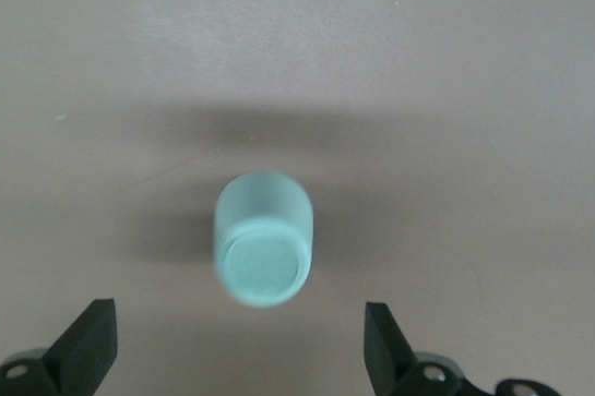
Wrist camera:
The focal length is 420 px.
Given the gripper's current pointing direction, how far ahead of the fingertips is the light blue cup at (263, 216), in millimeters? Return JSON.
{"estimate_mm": 78}
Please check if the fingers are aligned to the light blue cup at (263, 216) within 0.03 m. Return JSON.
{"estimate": true}
